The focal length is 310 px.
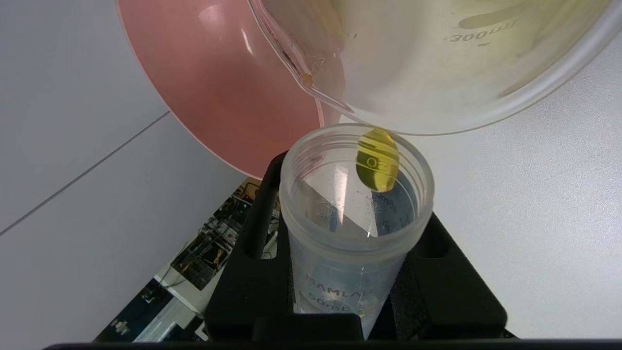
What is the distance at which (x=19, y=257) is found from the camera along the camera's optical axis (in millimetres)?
313

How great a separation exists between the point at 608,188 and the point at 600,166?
0.016 m

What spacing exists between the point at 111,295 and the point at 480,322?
62.0 cm

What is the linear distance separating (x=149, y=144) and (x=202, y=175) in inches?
7.25

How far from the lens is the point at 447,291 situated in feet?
0.229

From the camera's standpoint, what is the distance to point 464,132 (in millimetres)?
206

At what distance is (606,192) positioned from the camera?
17.8 cm

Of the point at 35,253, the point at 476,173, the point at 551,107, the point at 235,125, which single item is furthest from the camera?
the point at 35,253

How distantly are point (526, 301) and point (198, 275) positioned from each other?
85.11 inches

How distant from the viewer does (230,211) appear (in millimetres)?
2561

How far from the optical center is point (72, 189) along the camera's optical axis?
1.059 feet

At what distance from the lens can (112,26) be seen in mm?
258

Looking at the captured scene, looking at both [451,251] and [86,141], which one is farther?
[86,141]

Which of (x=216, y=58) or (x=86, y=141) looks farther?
(x=86, y=141)

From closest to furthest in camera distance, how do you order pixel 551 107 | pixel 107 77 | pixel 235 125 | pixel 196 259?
pixel 551 107
pixel 235 125
pixel 107 77
pixel 196 259

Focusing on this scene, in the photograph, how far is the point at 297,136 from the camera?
234mm

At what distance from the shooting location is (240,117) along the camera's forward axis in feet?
0.823

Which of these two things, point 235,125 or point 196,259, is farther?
point 196,259

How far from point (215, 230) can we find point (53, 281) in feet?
6.855

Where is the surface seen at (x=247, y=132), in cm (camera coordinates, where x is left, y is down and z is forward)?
(4.8, -3.1, 24.8)

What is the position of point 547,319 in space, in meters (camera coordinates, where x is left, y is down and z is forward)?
(-0.216, 0.132, 0.279)

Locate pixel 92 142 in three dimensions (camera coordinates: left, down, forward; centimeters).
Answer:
(21.4, -3.0, 30.9)

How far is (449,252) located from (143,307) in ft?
8.432
